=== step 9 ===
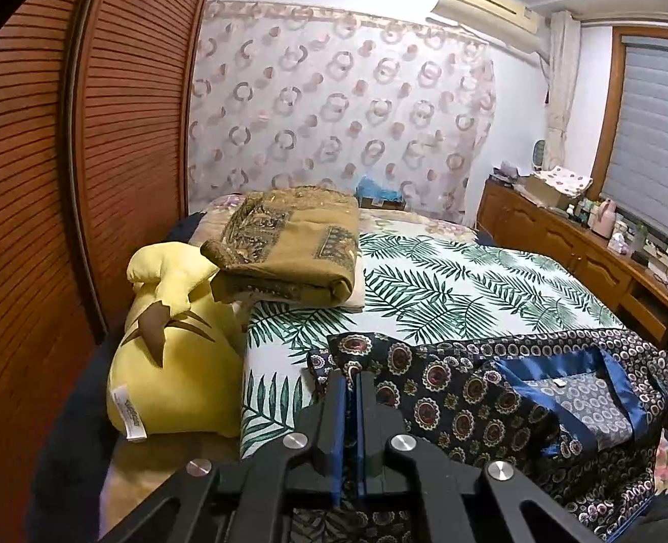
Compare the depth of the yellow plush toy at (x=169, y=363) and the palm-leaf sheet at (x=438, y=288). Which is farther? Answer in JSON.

{"estimate": "palm-leaf sheet"}

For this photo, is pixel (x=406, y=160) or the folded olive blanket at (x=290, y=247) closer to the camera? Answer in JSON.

{"estimate": "folded olive blanket at (x=290, y=247)"}

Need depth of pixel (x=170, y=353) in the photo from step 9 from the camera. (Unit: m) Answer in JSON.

{"estimate_m": 0.370}

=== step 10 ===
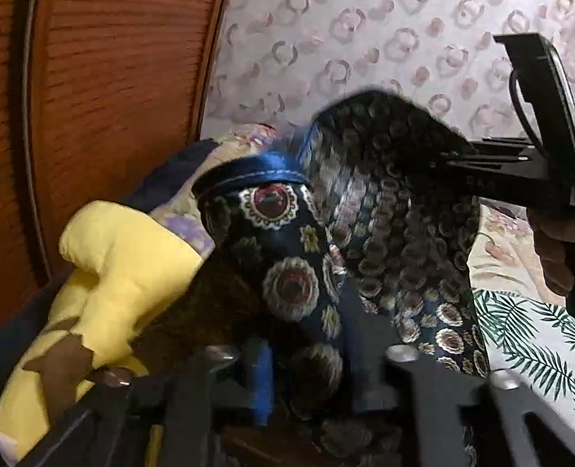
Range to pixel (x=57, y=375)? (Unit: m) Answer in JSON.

{"estimate_m": 0.218}

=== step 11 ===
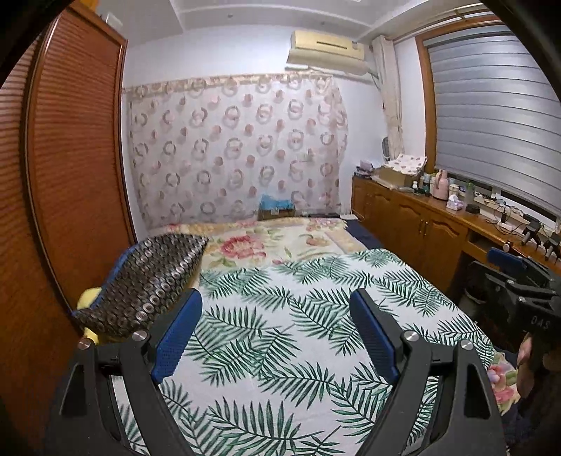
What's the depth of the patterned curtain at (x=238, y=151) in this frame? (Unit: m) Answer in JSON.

{"estimate_m": 1.988}

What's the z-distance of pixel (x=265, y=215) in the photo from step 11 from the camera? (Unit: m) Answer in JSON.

{"estimate_m": 2.038}

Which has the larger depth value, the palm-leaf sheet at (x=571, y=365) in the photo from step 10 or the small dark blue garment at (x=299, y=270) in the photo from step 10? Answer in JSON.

{"estimate": "palm-leaf sheet"}

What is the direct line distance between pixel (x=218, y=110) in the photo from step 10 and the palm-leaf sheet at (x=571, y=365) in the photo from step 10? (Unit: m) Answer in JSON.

{"estimate_m": 2.120}

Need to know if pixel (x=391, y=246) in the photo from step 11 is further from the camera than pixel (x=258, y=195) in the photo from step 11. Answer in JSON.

{"estimate": false}

